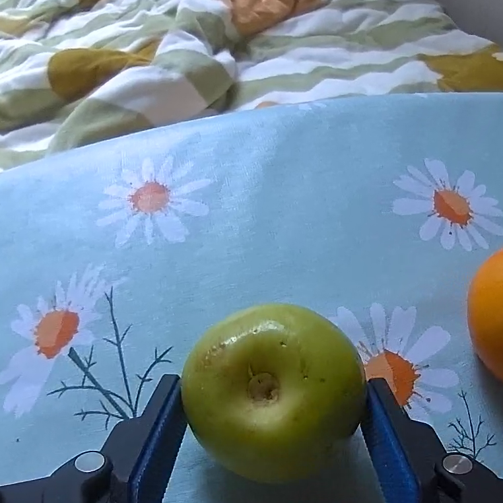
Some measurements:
> Would the green apple located at (x=272, y=382) go between two walls 3 cm apart?
Options: No | Yes
No
